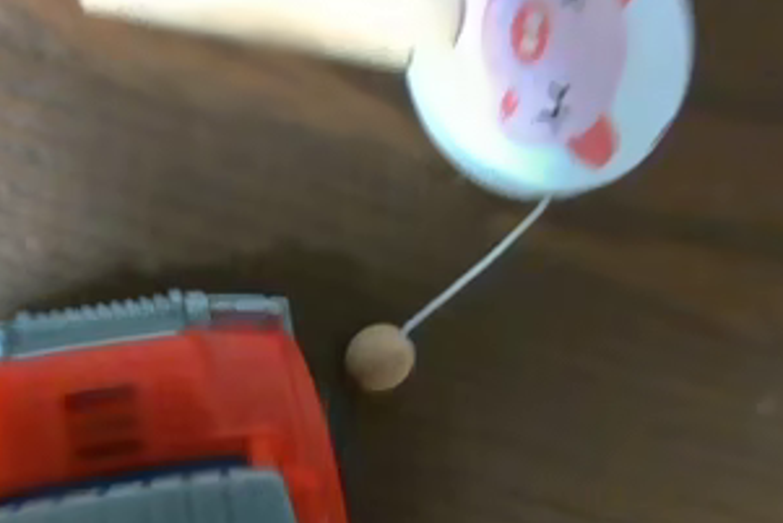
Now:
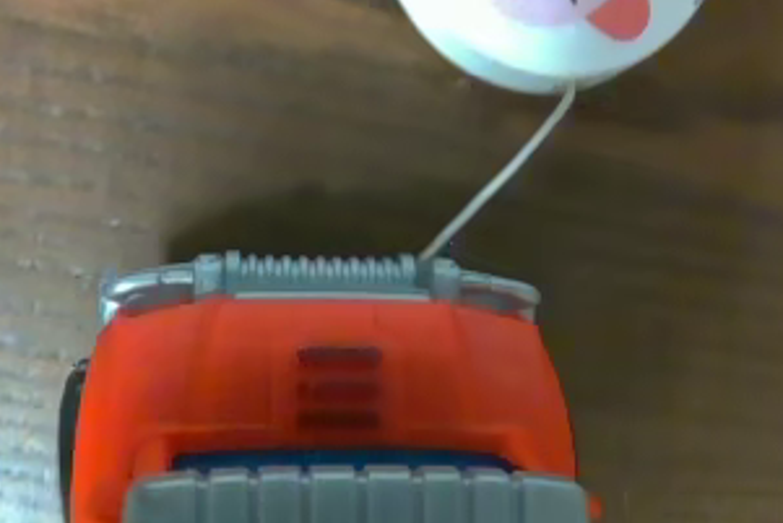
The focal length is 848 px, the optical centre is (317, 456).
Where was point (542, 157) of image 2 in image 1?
[516, 250]
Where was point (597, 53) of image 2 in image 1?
[571, 173]
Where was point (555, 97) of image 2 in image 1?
[532, 203]
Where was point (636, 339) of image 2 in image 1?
[576, 410]
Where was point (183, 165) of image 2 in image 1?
[218, 215]
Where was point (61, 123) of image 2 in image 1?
[119, 166]
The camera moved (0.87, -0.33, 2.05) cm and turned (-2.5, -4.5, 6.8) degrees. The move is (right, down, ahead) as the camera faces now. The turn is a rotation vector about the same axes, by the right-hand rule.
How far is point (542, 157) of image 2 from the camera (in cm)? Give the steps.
Same point in image 1: (516, 250)
Lens distortion: small
With the camera's turn undone = (516, 250) rotated by (2.5, 4.5, -6.8) degrees = (561, 179)
Parallax in y = 179 - 157 = 22 px
Pixels from centre = 179 - 456 = -277 px
Depth = (focal length · move down - pixels from centre · move ahead) / parallax = (848 · (-0.33) - (-277) · 2.05) / 22 = (-279.84 - (-567.85)) / 22 = 288.01 / 22 = 13.1 cm
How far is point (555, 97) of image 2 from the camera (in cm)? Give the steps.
Same point in image 1: (532, 203)
Lens distortion: small
With the camera's turn undone = (532, 203) rotated by (2.5, 4.5, -6.8) degrees = (573, 127)
Parallax in y = 127 - 97 = 30 px
Pixels from centre = 127 - 456 = -329 px
Depth = (focal length · move down - pixels from centre · move ahead) / parallax = (848 · (-0.33) - (-329) · 2.05) / 30 = (-279.84 - (-674.45)) / 30 = 394.61 / 30 = 13.2 cm
